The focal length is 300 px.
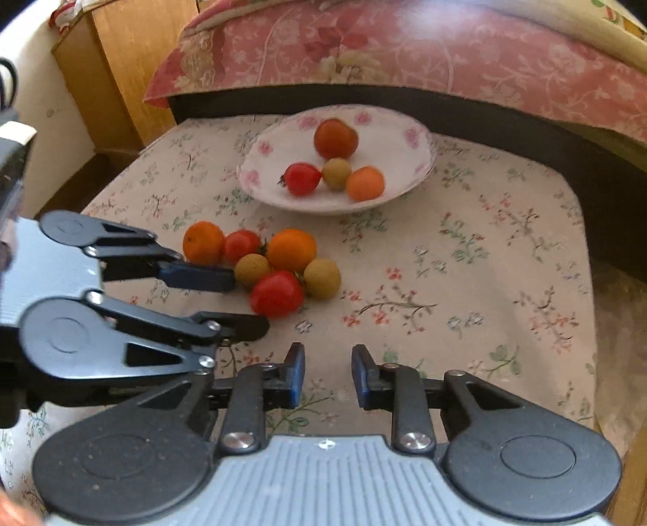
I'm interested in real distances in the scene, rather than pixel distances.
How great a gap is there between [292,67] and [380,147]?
169 millimetres

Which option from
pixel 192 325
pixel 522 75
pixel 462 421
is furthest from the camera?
pixel 522 75

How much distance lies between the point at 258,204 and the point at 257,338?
0.464ft

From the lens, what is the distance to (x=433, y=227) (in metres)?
0.225

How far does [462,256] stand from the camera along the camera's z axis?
0.672ft

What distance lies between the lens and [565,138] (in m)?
0.216

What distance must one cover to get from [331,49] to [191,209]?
0.244 metres

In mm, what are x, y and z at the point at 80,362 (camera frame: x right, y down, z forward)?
(-89, 29, 81)

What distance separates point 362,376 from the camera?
0.358 feet

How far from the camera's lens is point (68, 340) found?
8.4 cm

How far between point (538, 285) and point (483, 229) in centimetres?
6.3

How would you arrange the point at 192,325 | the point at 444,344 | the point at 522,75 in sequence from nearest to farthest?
the point at 192,325
the point at 444,344
the point at 522,75

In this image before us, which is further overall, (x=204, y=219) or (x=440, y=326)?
(x=204, y=219)

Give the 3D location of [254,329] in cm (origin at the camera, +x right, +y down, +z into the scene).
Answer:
(-4.2, 2.8, 17.7)

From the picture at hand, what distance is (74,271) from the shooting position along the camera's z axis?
11.2cm

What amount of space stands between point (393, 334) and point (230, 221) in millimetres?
175

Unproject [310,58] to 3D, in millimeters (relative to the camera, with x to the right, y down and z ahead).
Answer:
(-18, -271, 293)

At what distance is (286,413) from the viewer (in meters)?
0.162

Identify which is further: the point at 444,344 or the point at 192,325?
the point at 444,344

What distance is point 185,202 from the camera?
0.960 feet

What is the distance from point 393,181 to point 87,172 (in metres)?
1.261

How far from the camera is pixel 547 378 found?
0.141 metres
